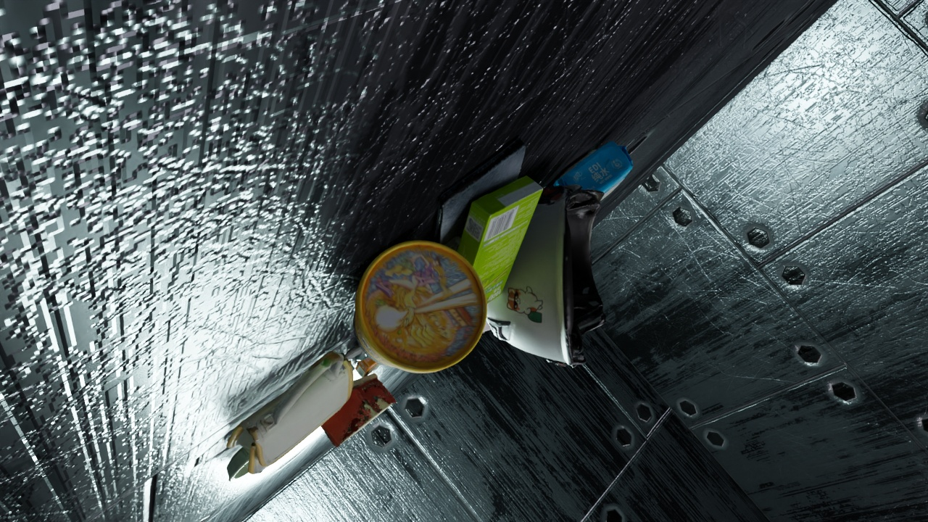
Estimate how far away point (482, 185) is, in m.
0.63
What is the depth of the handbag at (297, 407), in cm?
84.0
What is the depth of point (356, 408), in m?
1.03
